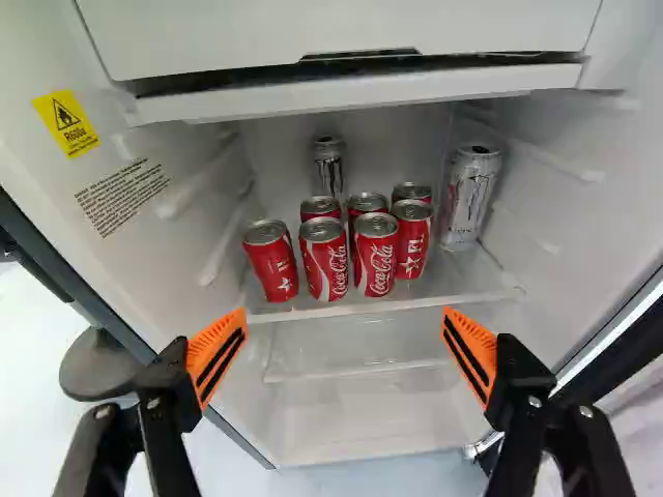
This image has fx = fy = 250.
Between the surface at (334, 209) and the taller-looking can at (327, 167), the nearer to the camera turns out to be the surface at (334, 209).
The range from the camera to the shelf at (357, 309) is 33 centimetres.
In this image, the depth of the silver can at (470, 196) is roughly 34 centimetres.
